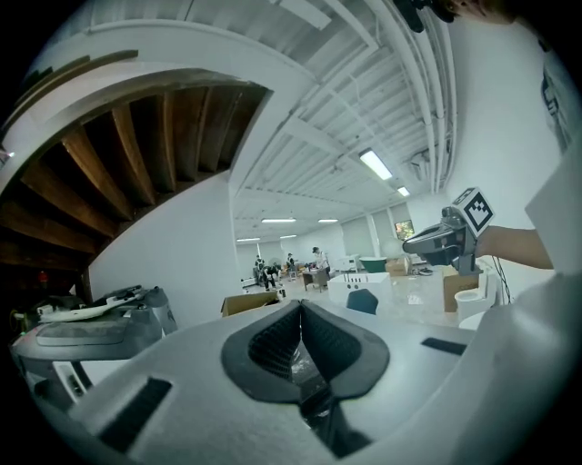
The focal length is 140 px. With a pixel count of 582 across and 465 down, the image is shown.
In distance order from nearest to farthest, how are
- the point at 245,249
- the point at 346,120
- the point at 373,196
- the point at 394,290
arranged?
the point at 346,120, the point at 394,290, the point at 373,196, the point at 245,249

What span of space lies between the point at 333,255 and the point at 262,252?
2.98 metres

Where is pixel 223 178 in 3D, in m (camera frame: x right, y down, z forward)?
(-1.011, -0.759, 1.728)

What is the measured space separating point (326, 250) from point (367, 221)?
2070mm

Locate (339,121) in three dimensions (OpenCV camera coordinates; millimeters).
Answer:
(533, -1351, 1358)

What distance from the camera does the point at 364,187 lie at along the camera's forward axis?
10.657 feet

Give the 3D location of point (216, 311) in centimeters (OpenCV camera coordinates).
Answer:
(-91.1, 92.5, 134.0)

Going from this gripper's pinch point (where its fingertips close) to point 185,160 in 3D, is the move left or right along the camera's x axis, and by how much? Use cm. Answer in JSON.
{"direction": "left", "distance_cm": 106.2}

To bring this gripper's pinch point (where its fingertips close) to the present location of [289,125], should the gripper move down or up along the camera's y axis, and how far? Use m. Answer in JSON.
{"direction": "up", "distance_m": 1.123}

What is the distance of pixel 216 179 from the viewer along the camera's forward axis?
1660 millimetres

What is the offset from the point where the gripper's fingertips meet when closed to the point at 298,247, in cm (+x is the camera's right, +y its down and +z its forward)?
(12.9, 58.3, 565.2)

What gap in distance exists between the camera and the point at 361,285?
2767 mm

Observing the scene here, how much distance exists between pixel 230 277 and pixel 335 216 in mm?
4598

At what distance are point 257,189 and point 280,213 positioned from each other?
1.73 m

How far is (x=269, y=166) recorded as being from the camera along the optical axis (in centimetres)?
205.3

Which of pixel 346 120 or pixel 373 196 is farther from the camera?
pixel 373 196

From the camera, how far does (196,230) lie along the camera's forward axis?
4.555 ft

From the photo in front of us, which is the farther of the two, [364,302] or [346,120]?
[364,302]

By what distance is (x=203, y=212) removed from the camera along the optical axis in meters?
1.47

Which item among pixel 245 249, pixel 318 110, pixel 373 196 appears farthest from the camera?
pixel 245 249

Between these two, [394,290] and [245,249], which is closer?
[394,290]

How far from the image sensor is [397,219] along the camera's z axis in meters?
4.54

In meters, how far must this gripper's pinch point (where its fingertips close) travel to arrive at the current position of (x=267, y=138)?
1.52

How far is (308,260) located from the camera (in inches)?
218.91

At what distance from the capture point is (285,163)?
202.8 centimetres

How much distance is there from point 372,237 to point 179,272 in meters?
5.84

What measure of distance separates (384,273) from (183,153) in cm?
407.9
